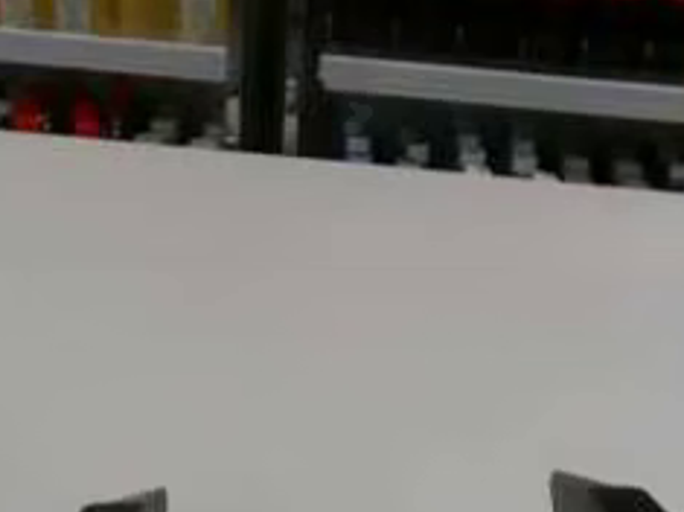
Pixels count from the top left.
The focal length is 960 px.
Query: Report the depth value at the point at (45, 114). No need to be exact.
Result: 123 centimeters
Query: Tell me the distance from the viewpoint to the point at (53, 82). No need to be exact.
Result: 129 centimeters
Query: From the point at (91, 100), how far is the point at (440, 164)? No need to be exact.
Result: 46 centimeters
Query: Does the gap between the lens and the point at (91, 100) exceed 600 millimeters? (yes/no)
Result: Yes
